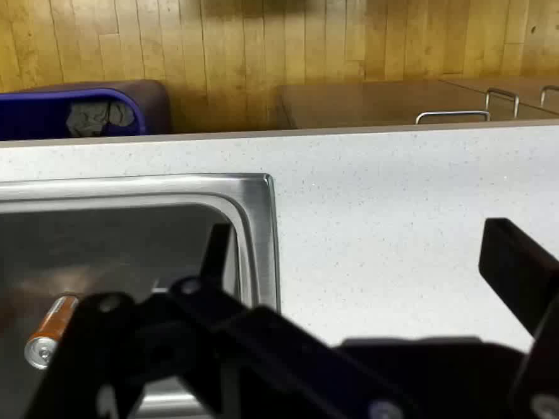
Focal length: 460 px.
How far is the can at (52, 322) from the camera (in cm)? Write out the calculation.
Physical span ~ 10.9 cm
Edges: (32, 365), (65, 295)
Apparent span = sqrt((65 - 32)**2 + (365 - 295)**2) = 77 px
Distance from the camera = focal length * physical span / apparent span = 460 * 10.9 / 77 = 65.1 cm
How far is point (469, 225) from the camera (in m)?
0.571
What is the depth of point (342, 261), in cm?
58.3
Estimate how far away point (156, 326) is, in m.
0.105
